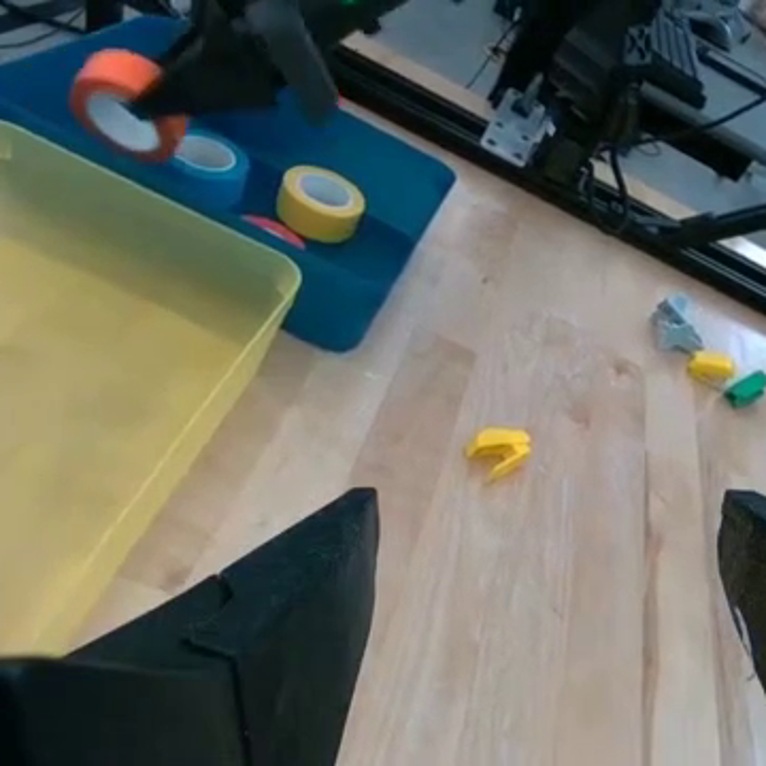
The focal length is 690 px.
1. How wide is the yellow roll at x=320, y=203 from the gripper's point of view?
The true width of the yellow roll at x=320, y=203 is 5.9 centimetres.
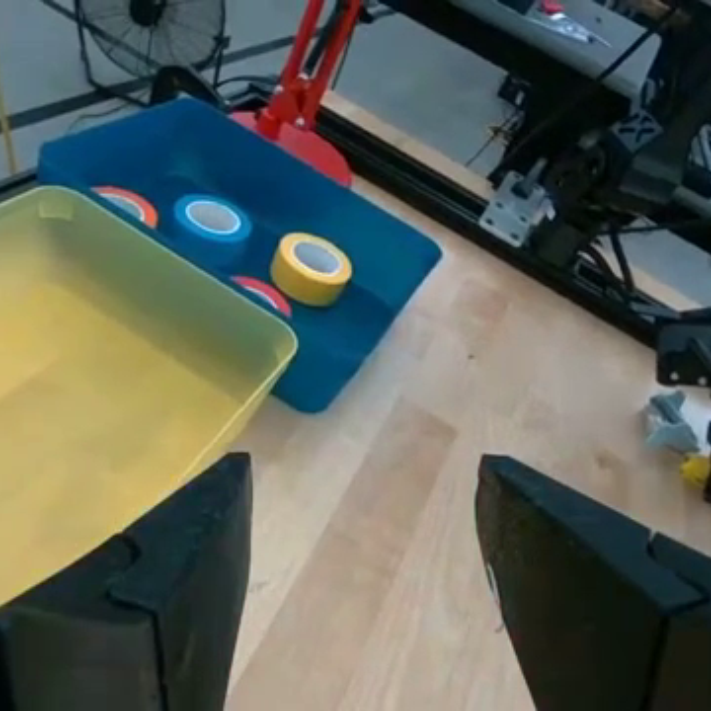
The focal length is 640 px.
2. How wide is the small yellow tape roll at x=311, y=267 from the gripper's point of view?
The true width of the small yellow tape roll at x=311, y=267 is 5.8 centimetres.
